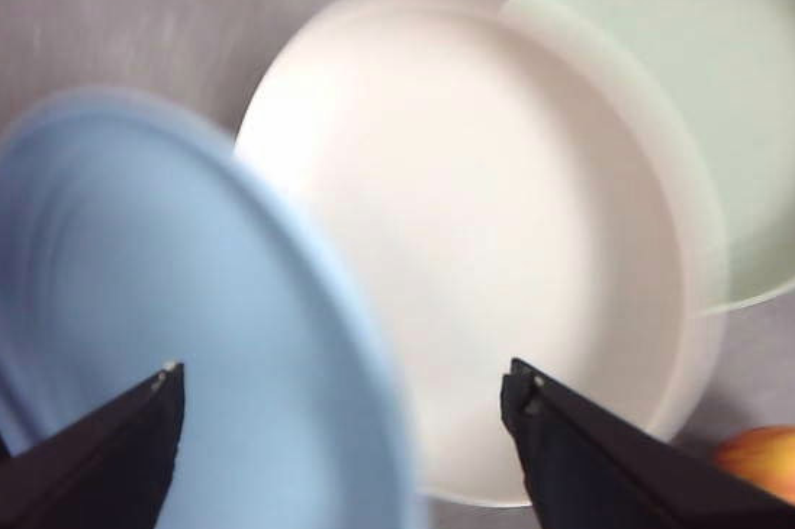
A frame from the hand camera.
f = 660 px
Would telling the robot to swing its gripper leftward in the camera frame send it toward it or away from it, with respect to the red apple seen at (x=762, y=455)?
away from it
If the left and right halves of the photo were swapped, would the red apple seen at (x=762, y=455) end up in the left half?
yes
